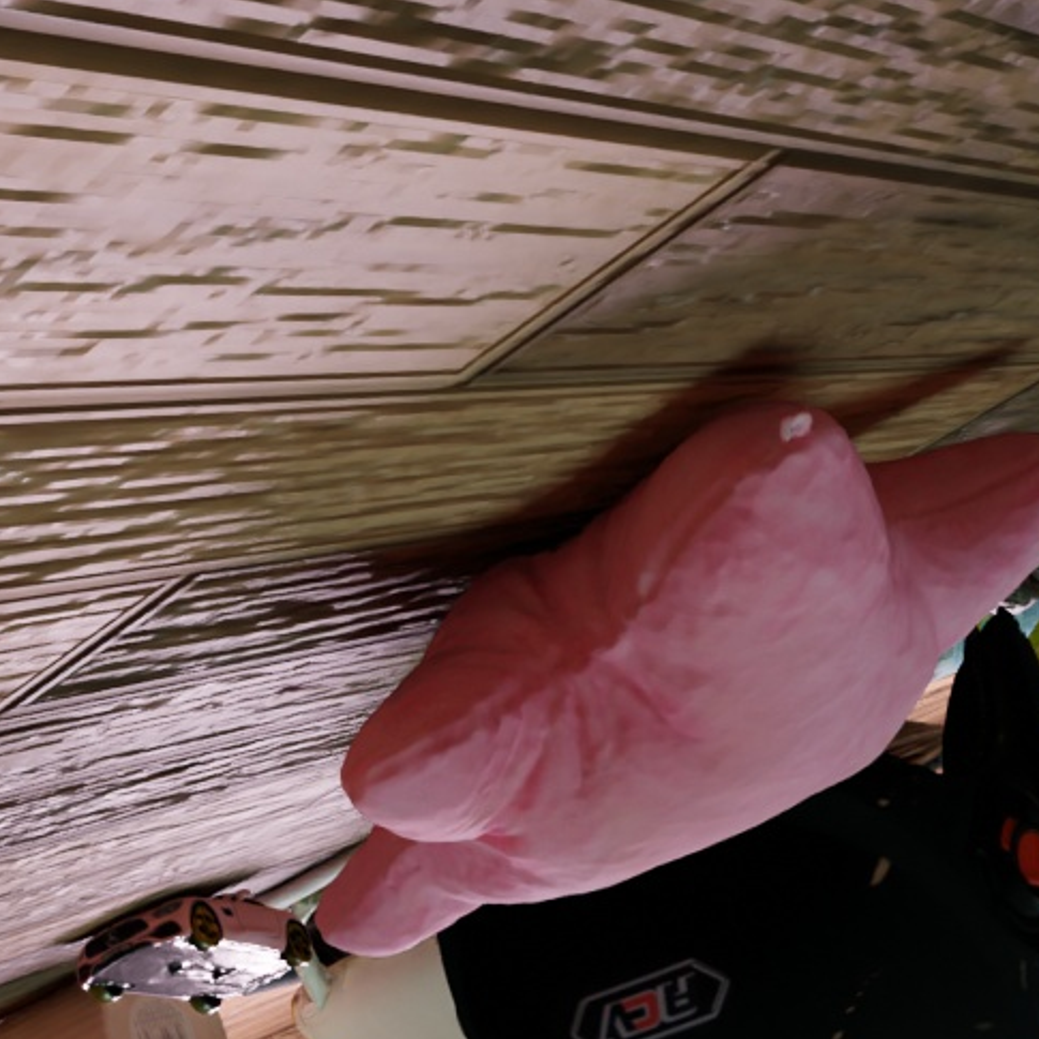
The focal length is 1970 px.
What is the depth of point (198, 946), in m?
0.763
